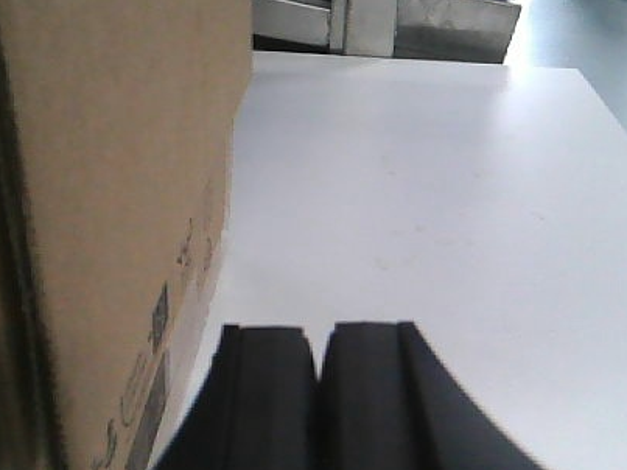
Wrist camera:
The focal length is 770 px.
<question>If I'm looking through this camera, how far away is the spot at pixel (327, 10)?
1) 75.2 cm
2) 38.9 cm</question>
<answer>1) 75.2 cm</answer>
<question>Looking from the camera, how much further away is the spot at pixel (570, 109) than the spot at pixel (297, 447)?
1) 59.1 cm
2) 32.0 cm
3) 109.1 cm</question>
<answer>1) 59.1 cm</answer>
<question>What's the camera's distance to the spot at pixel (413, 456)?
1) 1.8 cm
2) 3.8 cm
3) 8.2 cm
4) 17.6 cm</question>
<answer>3) 8.2 cm</answer>
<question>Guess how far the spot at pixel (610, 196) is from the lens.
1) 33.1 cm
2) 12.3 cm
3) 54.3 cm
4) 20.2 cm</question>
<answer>3) 54.3 cm</answer>
